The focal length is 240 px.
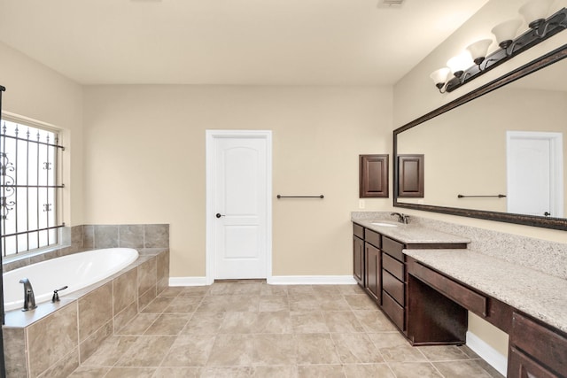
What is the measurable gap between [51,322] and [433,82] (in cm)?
372

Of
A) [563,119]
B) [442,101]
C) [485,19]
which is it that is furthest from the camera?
[442,101]

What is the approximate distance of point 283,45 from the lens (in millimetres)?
2338

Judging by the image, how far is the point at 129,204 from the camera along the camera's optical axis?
3232mm

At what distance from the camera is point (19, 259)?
2.39 m

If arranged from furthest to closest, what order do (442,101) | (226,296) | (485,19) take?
(226,296)
(442,101)
(485,19)

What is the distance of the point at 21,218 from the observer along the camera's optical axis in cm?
256

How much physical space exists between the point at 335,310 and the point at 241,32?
286 cm

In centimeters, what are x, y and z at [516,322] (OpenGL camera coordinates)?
(104, -60, -109)

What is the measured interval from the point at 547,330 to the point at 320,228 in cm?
240

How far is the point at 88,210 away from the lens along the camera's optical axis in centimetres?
322

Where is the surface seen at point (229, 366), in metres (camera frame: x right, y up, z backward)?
(-0.40, -1.31, -1.80)

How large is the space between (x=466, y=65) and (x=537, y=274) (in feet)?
5.33

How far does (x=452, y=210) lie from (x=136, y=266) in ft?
10.3

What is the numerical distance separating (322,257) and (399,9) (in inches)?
108

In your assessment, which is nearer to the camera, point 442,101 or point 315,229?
point 442,101

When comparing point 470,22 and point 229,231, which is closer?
point 470,22

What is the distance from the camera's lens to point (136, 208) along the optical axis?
324cm

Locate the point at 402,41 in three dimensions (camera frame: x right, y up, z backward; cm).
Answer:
(111, 138, -228)

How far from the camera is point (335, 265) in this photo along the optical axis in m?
3.31

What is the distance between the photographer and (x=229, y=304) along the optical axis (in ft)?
8.98

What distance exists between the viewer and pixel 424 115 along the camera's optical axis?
2578 millimetres

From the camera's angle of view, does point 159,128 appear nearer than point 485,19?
No
